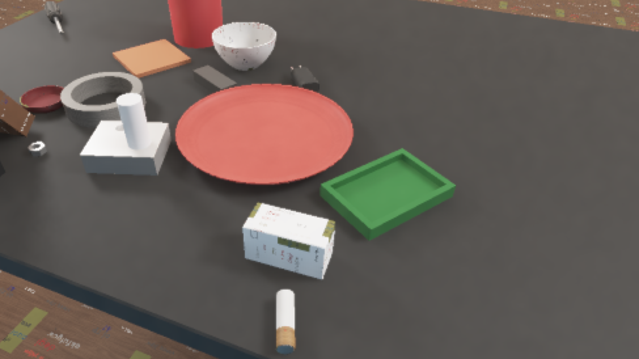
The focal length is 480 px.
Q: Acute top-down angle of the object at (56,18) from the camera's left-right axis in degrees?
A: About 60 deg.
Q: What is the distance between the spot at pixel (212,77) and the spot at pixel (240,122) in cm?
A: About 10.3 cm.
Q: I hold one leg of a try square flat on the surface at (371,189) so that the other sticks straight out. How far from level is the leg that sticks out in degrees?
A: About 90 deg.
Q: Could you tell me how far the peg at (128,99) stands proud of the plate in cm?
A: About 5.4 cm.
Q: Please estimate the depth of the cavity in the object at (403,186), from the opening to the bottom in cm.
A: About 0.8 cm.
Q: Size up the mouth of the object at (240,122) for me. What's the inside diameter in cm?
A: About 20.3 cm.
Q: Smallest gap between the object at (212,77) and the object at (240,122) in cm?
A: About 0.8 cm.
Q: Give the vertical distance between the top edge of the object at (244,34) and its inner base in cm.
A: About 4.1 cm.
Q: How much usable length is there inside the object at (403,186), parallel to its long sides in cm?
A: About 10.1 cm.
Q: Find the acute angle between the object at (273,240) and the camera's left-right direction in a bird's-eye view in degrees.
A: About 16 deg.
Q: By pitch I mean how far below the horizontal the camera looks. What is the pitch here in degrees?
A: About 39 deg.
